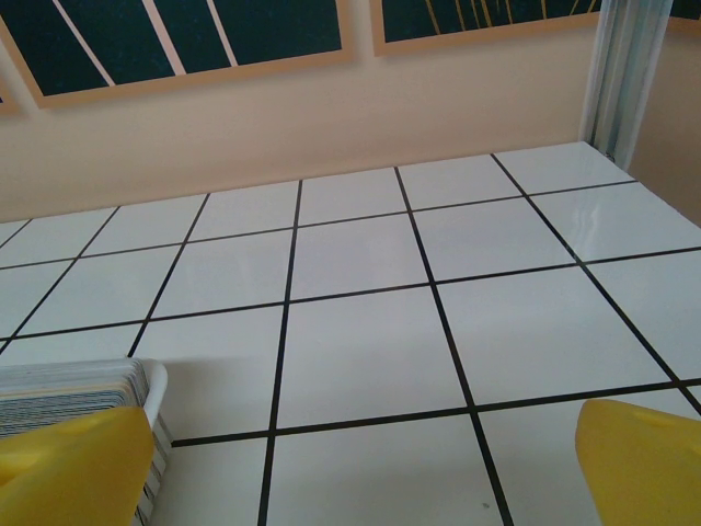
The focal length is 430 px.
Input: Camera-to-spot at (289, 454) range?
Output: 0.205m
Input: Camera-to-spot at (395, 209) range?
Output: 0.381m
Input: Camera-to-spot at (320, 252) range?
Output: 0.341m
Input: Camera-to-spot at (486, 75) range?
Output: 0.435m
